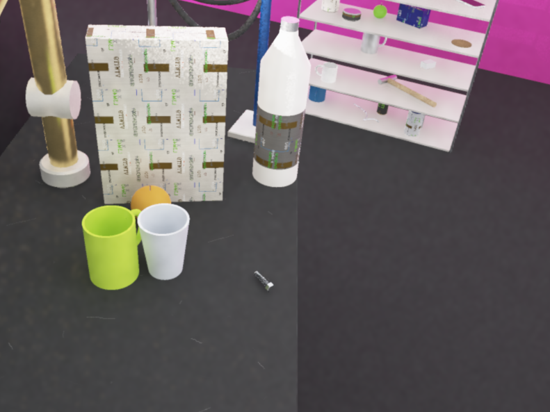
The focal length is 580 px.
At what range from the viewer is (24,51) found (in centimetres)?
147.2

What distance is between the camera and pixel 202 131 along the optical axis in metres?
0.98

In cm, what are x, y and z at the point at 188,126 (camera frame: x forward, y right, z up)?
(96.8, -14.3, 13.2)

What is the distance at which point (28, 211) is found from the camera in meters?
1.00

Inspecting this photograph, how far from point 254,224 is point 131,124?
0.886 ft

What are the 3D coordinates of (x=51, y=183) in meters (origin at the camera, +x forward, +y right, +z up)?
(1.054, -0.405, 0.041)

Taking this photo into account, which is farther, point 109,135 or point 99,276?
point 109,135

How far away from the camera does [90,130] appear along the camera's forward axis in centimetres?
122.9

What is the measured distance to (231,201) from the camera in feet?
3.52

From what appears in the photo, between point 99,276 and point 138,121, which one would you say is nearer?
point 99,276

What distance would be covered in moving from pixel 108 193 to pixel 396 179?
5.571 ft

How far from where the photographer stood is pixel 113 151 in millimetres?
973

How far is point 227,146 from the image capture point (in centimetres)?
122.4

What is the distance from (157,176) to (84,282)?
0.23 metres

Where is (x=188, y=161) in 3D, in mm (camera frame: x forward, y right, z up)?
(1009, -149, 77)

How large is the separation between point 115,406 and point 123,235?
9.10 inches

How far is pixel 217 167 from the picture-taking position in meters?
1.03

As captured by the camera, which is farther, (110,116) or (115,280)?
(110,116)

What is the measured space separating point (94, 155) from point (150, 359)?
0.52 m

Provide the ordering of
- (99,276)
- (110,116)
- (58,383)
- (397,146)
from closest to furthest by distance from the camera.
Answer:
(58,383) → (99,276) → (110,116) → (397,146)

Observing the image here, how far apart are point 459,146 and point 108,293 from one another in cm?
225.9

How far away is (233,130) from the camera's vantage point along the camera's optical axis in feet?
4.09

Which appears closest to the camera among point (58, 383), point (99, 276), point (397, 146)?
point (58, 383)
